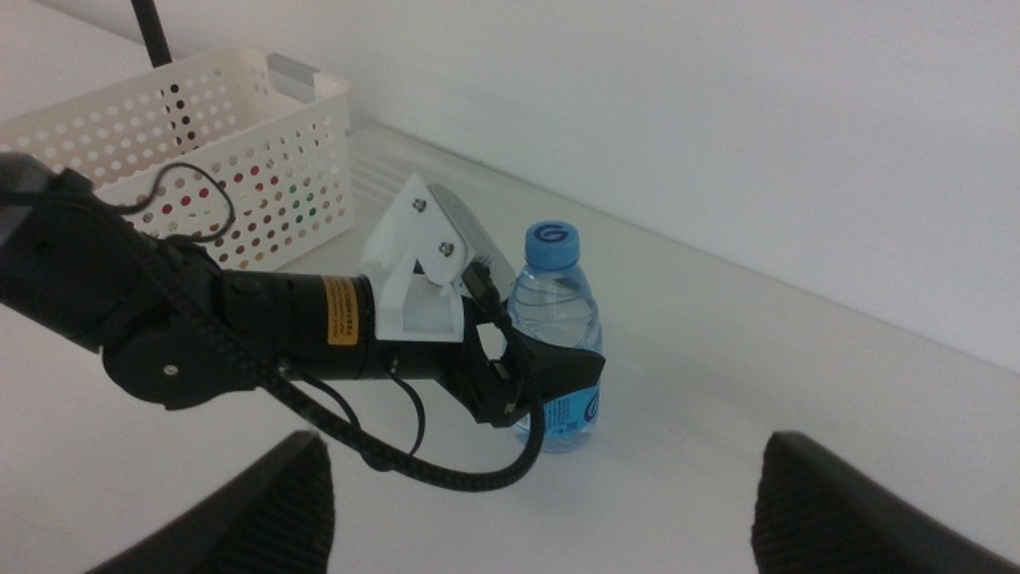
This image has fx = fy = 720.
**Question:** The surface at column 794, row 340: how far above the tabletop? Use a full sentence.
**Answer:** Relative to the tabletop, the height of the surface at column 794, row 340 is 0.0 cm.

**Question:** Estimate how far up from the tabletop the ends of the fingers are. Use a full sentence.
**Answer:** To bring its tips level with the tabletop, the hand must descend 30.0 cm.

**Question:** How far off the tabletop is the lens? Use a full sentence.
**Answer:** The lens's height over the tabletop is 39.9 cm.

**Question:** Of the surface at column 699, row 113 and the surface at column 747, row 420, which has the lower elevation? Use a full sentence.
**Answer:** Of the surface at column 699, row 113 and the surface at column 747, row 420, the surface at column 747, row 420 is lower.

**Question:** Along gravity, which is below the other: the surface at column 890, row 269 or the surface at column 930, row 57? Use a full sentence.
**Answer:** Of the surface at column 890, row 269 and the surface at column 930, row 57, the surface at column 890, row 269 is lower.

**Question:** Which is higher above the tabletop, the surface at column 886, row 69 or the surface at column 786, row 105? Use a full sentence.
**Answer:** Of the surface at column 886, row 69 and the surface at column 786, row 105, the surface at column 886, row 69 is higher.

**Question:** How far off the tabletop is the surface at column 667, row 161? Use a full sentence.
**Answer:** Relative to the tabletop, the height of the surface at column 667, row 161 is 7.9 cm.

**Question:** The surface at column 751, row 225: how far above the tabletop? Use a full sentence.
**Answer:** The surface at column 751, row 225 is 4.3 cm above the tabletop.

